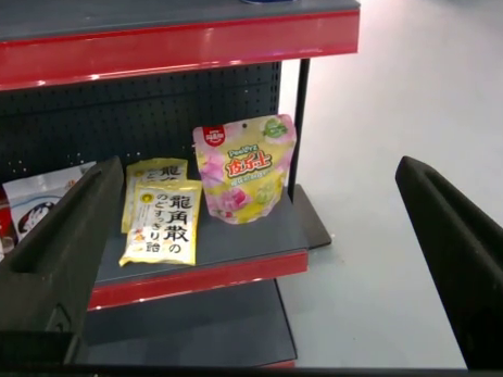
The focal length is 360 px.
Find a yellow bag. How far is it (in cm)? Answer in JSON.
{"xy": [160, 221], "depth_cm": 67.3}
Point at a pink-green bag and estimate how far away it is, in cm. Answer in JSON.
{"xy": [246, 164], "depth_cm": 62.0}
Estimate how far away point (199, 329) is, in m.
0.975
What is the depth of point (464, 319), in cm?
8.8
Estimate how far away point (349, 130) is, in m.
1.709
